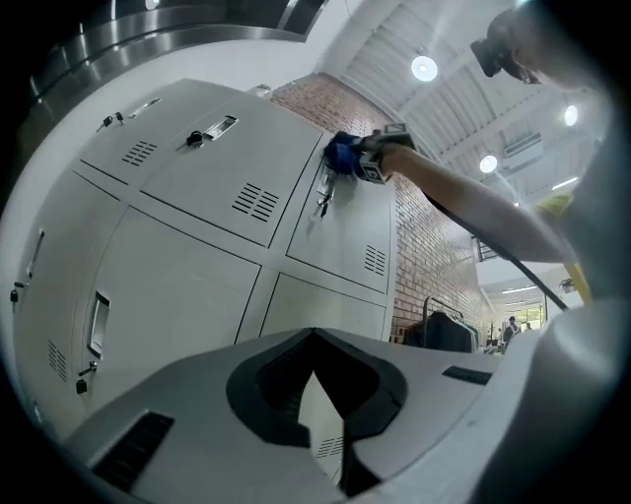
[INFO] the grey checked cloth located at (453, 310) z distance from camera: Grey checked cloth not found.
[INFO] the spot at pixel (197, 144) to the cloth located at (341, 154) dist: 13.0 in.
